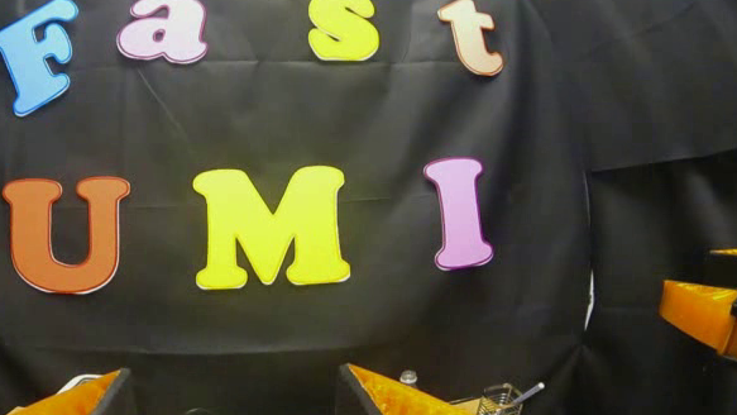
The surface at (30, 335) or the surface at (590, 192), farther from camera?
the surface at (590, 192)
Can you estimate how far the surface at (15, 75) is from the surface at (30, 335)?
about 70.5 centimeters
Compute the depth of the surface at (258, 109) in camera coordinates.
about 83.1 centimeters
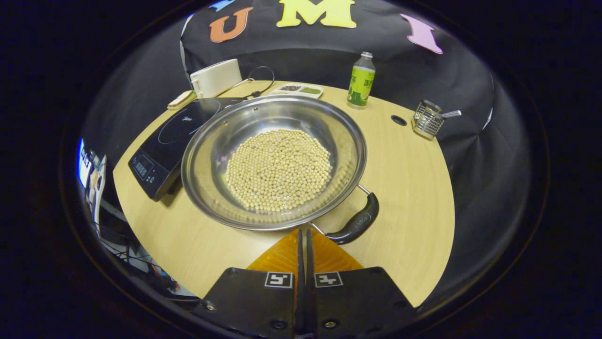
The surface at (295, 264) or the surface at (271, 131), farther from camera?
the surface at (271, 131)
Can you estimate how far the surface at (254, 167) is from the surface at (403, 189)?
about 27.2 centimeters
Compute the depth of the surface at (403, 189) in camera coordinates.
about 23.7 centimeters
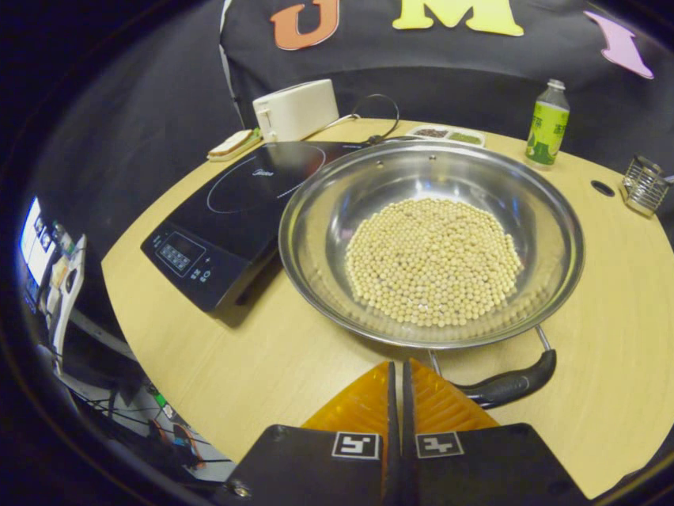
The surface at (213, 374) or the surface at (344, 445), farther from camera?
the surface at (213, 374)
Can you estimate how far the surface at (271, 367) is from the surface at (577, 416)?
about 28.9 centimeters
Compute the depth of the surface at (271, 367) in camera coordinates.
about 21.4 centimeters
